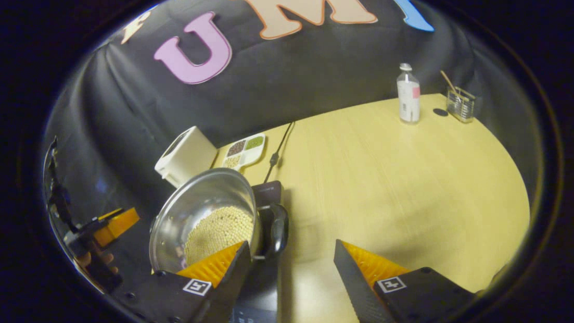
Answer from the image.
For this image, determine the depth of point (272, 286). Answer in cm. Return JSON.
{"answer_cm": 17.2}
I need to know: is the table located at (399, 191) over 20 centimeters from the camera? Return JSON.
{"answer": true}
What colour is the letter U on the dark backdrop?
Purple
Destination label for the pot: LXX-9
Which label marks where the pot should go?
LXX-9
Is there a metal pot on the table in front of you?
Yes, there is.
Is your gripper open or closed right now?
Your gripper is open.
